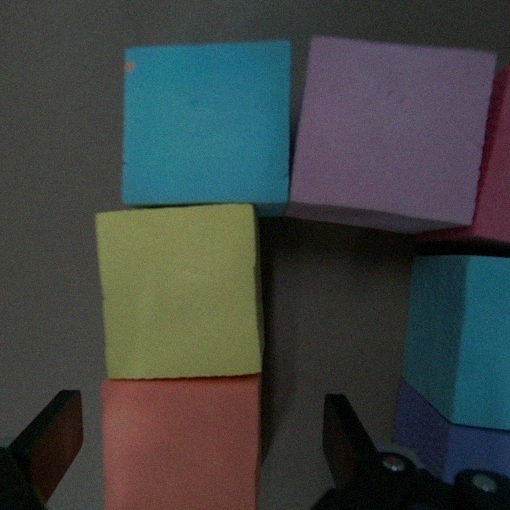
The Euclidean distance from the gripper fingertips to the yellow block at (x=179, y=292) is five centimetres.
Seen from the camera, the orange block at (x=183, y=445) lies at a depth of fifteen centimetres.
